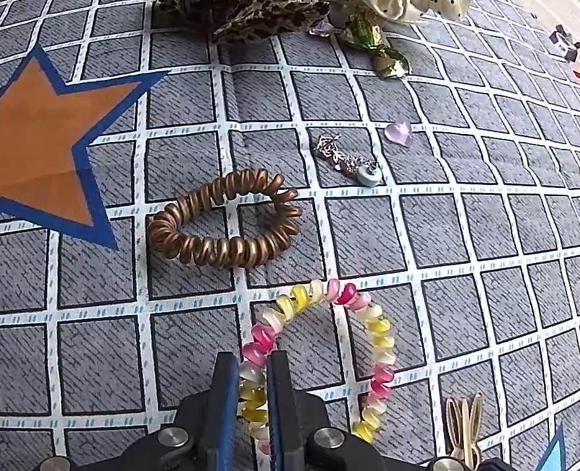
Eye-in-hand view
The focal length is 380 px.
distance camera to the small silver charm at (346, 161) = 7.2 inches
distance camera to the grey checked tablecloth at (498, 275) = 7.2 inches
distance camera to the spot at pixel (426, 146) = 8.1 inches
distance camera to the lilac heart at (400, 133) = 7.9 inches
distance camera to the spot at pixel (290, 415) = 3.4 inches
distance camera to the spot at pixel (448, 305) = 6.6 inches
